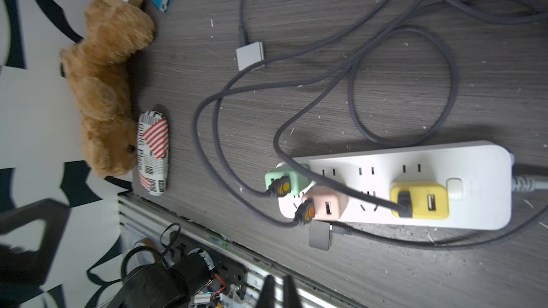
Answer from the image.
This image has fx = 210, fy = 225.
Q: If the gripper moved left, as seen from its wrist camera, would that carry it toward the teddy bear?
A: Yes.
Q: If I poke the striped case at (153, 151) on its right side, will it slide toward the centre of the photo?
A: No.
Q: If the robot turned its wrist camera as little as possible so that the striped case at (153, 151) just slipped out of view, would it turn right or left?
A: Right.
Q: Nudge the teddy bear a little leftward in the picture: are the grey square block at (250, 55) and the teddy bear then closer together or further apart?
A: Further apart.
Q: Suppose the gripper grabbed at its current spot and missed the grey square block at (250, 55); from the camera's view, was the miss to the left or right of the grey square block at (250, 55)?
A: Right.
